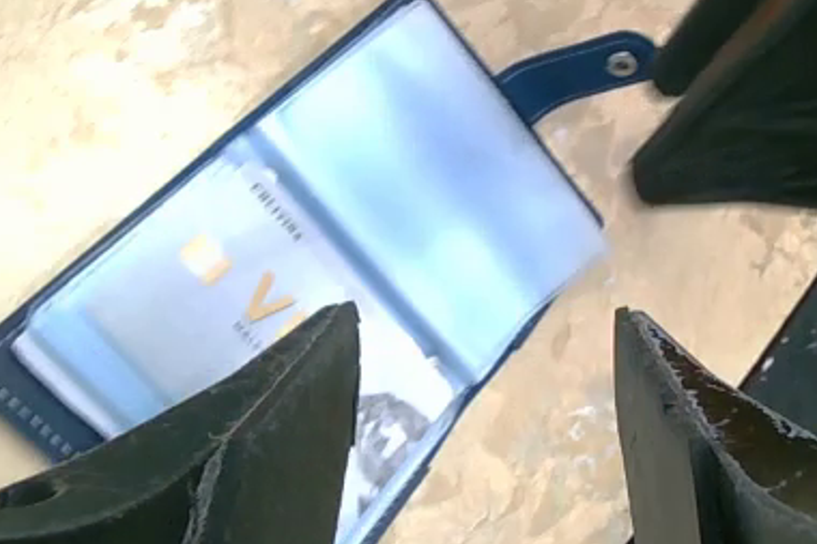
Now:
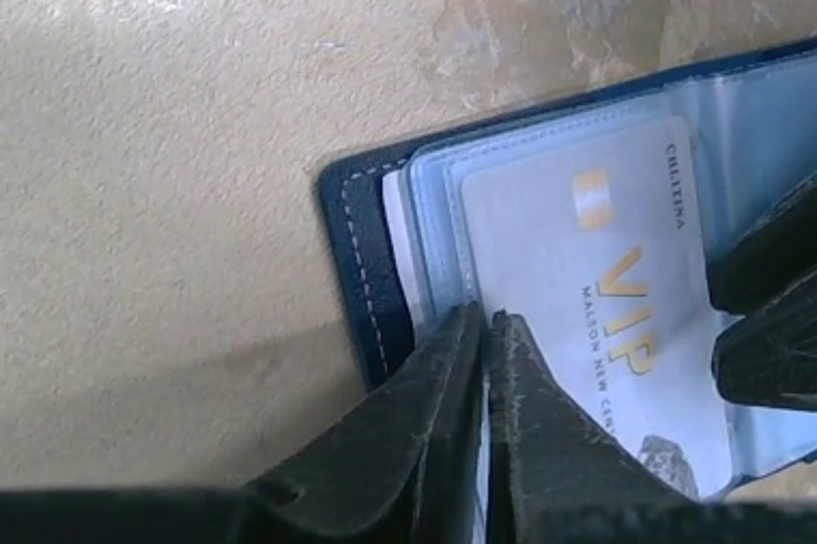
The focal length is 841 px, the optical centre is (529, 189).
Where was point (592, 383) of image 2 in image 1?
hidden
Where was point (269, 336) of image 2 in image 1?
out of view
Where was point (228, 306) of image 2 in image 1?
out of view
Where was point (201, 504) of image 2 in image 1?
on the gripper
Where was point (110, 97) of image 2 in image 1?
out of view
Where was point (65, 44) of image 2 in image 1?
out of view
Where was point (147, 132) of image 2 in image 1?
out of view
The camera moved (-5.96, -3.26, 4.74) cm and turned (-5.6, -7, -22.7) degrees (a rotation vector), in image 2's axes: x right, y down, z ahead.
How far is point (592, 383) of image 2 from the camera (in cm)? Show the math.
In image 1: hidden, so can't triangulate
Depth by eye ≈ 16.7 cm
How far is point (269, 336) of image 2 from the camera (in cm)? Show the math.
In image 1: out of view, so can't triangulate
Depth by eye ≈ 13.9 cm
